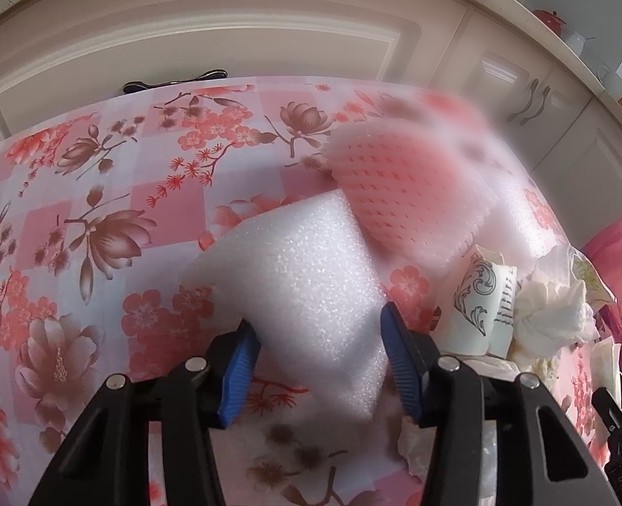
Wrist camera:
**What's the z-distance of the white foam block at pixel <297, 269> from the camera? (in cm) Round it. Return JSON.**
{"estimate_cm": 11}

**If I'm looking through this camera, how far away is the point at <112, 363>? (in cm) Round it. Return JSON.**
{"estimate_cm": 12}

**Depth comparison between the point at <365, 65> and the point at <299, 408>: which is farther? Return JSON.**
{"estimate": "point at <365, 65>"}

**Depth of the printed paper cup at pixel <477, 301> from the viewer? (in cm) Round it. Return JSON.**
{"estimate_cm": 12}

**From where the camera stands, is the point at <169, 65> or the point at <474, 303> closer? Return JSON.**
{"estimate": "point at <474, 303>"}

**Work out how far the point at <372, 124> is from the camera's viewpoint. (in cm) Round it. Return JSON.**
{"estimate_cm": 16}

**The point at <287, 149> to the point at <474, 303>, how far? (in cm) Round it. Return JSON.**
{"estimate_cm": 18}

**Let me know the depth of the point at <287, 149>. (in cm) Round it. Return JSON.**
{"estimate_cm": 22}

